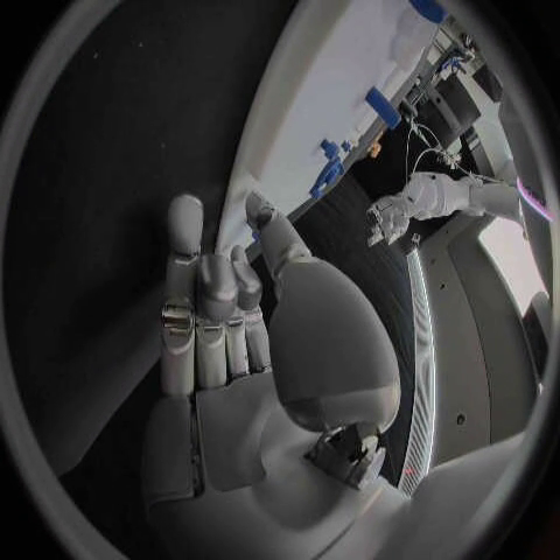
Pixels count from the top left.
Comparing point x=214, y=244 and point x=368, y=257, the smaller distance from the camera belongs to point x=214, y=244.
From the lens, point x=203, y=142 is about 6.0 cm away.
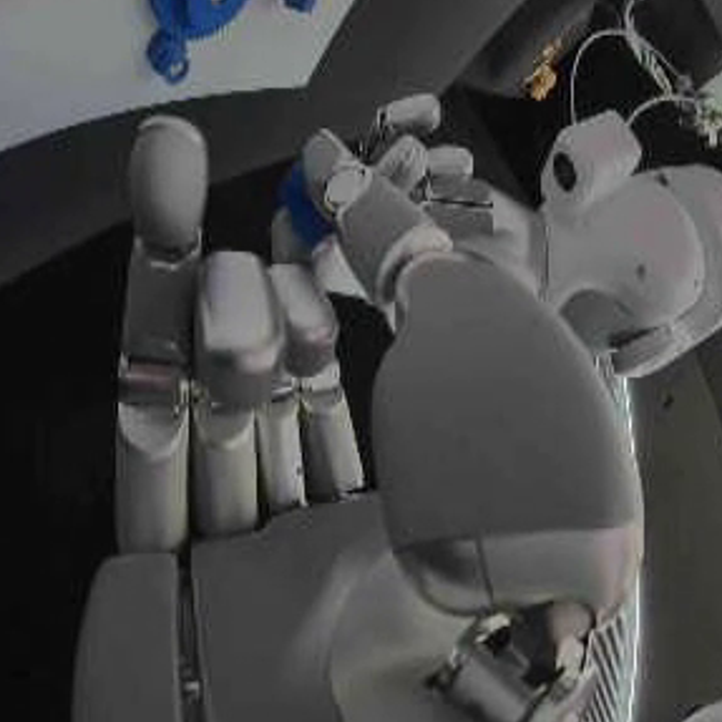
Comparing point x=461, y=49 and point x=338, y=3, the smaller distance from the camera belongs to point x=338, y=3.
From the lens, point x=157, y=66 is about 13.1 cm away.
